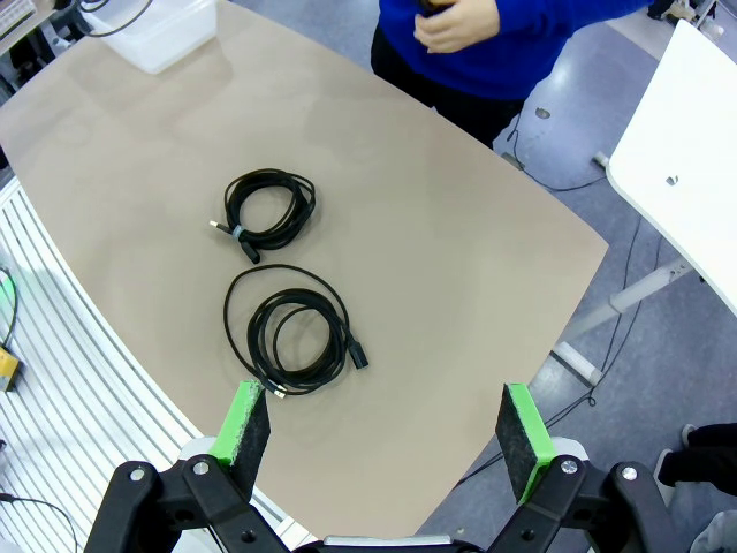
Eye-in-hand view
Input: Depth to the surface at (x=211, y=159), please. Use m.
Output: It's about 0.603 m away.
Input: Which one's further back, the surface at (x=153, y=362) or the bin at (x=174, y=28)?
Output: The farther one is the bin at (x=174, y=28).
Input: is the surface at (x=549, y=81) more distant from the lens than the surface at (x=731, y=292)
Output: Yes.
